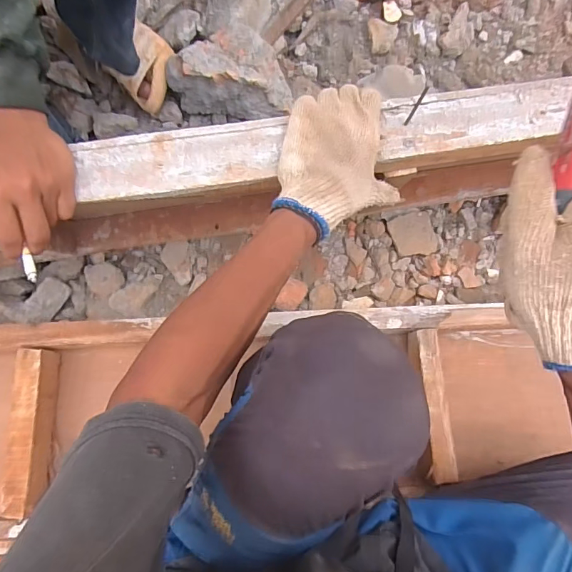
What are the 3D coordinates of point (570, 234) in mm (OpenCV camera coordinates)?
(172, -31, 258)

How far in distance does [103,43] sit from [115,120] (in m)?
0.133

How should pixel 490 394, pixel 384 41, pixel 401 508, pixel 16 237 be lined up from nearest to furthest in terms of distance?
pixel 16 237
pixel 401 508
pixel 490 394
pixel 384 41

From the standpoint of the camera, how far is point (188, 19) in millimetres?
781

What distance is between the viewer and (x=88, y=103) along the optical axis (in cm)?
80.6

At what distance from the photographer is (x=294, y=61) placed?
842mm

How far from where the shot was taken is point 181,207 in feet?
2.310

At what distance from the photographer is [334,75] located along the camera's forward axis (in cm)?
82.5

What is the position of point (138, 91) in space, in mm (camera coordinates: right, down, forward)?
(-261, -345, 758)

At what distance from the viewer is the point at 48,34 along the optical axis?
80.8cm

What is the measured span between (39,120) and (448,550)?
2.061 ft

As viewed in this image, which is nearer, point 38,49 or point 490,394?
point 38,49

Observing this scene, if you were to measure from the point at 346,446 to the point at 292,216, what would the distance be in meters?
0.218

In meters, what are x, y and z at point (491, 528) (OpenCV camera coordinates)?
(0.237, 0.280, 0.492)

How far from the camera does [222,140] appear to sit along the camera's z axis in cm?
44.1

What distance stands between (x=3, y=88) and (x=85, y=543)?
1.254 ft

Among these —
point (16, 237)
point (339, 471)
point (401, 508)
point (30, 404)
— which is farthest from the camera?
point (30, 404)

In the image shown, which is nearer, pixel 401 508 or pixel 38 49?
pixel 38 49

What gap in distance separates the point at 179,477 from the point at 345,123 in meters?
0.336

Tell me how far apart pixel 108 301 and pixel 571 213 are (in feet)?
2.178

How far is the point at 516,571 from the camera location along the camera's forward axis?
46.7 cm

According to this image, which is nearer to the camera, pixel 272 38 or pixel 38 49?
pixel 38 49

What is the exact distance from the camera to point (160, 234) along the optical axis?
0.705m
